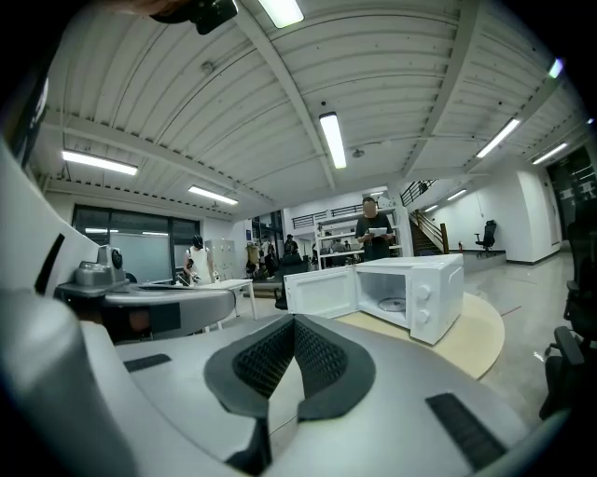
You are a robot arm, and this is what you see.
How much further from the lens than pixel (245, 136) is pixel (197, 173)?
0.34 metres
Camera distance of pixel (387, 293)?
0.70 metres
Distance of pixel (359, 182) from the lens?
3.39 metres
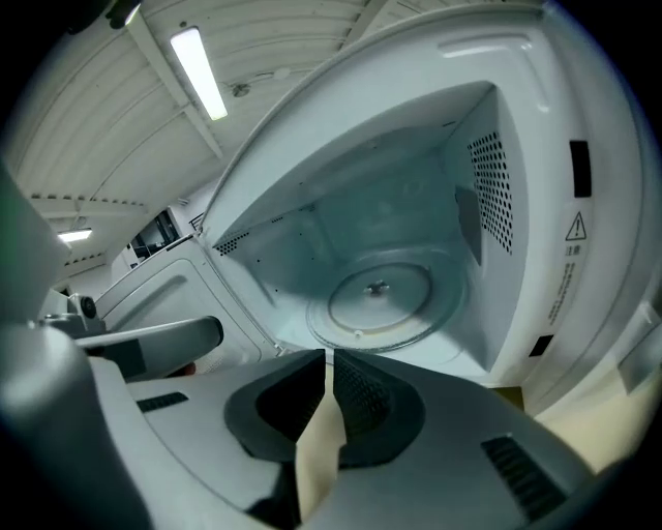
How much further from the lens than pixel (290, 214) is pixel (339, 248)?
0.10 metres
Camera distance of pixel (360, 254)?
0.39 metres
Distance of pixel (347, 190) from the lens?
0.32 metres
